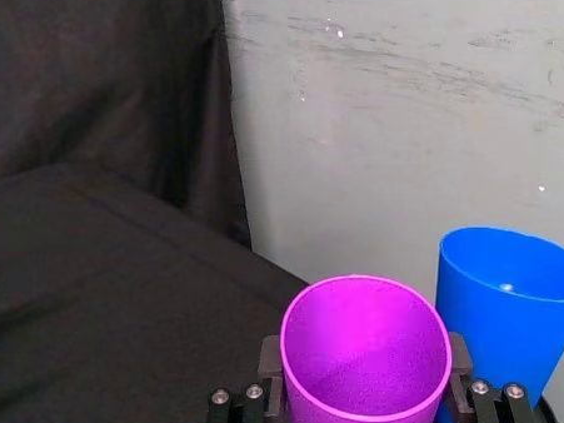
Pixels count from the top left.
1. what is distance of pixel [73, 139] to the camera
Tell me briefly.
Pixel [73, 139] is at a depth of 790mm.
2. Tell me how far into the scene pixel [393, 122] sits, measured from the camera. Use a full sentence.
The distance between the camera and pixel [393, 122] comes out to 669mm.
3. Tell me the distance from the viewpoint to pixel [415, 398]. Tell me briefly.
The camera sees pixel [415, 398] at a depth of 166mm.
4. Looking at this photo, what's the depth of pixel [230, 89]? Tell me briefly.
In this image, the depth of pixel [230, 89] is roughly 880mm.
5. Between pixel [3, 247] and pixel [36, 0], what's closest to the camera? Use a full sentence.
In this photo, of pixel [3, 247] and pixel [36, 0], the one closer to the camera is pixel [3, 247].
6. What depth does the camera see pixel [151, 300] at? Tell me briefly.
Pixel [151, 300] sits 478mm from the camera.
